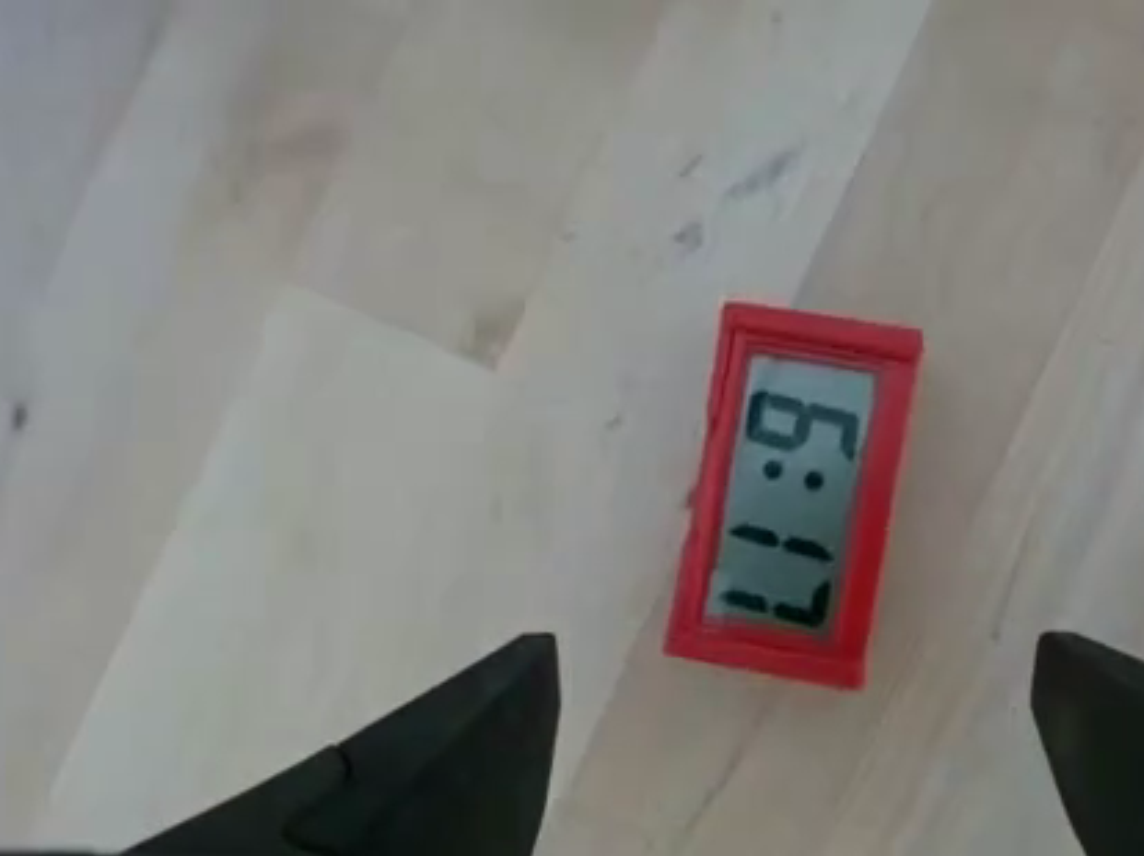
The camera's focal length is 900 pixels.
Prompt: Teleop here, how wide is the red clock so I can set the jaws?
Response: 1.2 in

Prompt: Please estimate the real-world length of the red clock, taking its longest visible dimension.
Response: 2.3 in

